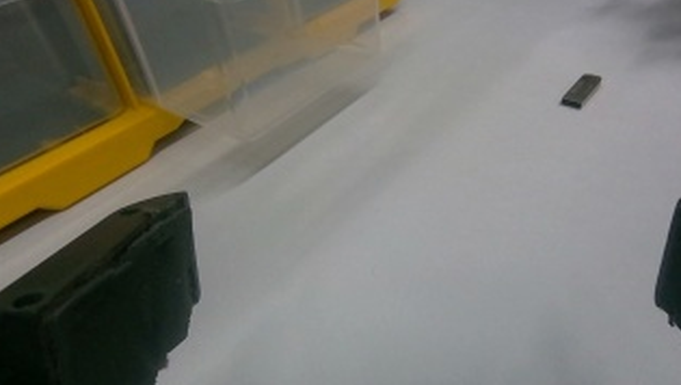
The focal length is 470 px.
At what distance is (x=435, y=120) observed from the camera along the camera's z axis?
0.877 feet

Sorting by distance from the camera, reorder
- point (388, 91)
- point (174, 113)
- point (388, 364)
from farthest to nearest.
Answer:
point (388, 91)
point (174, 113)
point (388, 364)

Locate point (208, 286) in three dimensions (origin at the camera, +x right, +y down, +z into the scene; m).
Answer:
(-0.052, 0.038, 0.193)

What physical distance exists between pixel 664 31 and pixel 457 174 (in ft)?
0.754

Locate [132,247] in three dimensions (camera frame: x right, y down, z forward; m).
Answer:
(-0.031, 0.008, 0.073)

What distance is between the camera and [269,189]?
0.777ft

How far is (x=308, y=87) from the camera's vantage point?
0.814ft

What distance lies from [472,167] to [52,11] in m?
0.207

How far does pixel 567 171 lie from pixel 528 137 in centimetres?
3.4

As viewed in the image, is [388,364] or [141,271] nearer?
[141,271]

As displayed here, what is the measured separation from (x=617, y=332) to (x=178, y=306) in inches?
5.57

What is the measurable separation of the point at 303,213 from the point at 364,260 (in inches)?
1.68

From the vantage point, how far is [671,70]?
27.8cm

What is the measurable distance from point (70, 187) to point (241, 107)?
0.099 metres

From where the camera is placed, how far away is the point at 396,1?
0.405 meters

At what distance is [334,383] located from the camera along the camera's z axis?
0.153m

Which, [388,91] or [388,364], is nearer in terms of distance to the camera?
[388,364]

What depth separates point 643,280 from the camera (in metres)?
0.164

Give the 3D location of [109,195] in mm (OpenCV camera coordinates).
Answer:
(-117, 2, 251)

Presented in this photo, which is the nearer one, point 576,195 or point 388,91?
point 576,195

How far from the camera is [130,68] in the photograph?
0.254 metres

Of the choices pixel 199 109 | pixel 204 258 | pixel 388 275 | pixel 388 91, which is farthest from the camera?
pixel 388 91

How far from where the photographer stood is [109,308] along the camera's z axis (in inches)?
2.63
